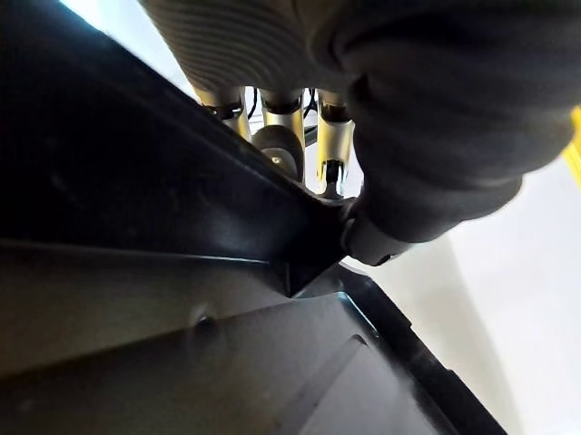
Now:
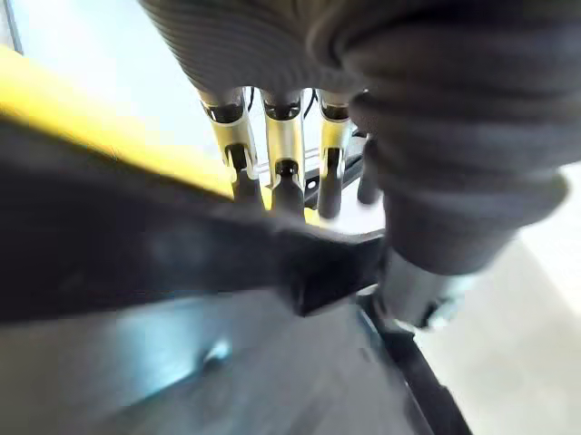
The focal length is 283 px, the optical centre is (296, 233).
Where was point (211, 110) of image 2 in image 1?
on the gripper
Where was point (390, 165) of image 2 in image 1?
on the gripper
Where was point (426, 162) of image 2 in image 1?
on the gripper
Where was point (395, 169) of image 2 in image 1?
on the gripper
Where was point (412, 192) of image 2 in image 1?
on the gripper
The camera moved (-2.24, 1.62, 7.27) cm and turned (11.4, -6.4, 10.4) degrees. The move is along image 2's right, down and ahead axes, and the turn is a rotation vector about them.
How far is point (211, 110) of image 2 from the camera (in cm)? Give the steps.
Same point in image 1: it moves with the camera, so can't triangulate
Estimated depth ~ 12.2 cm
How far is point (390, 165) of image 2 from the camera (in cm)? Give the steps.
Same point in image 1: it moves with the camera, so can't triangulate
Estimated depth ~ 6.7 cm
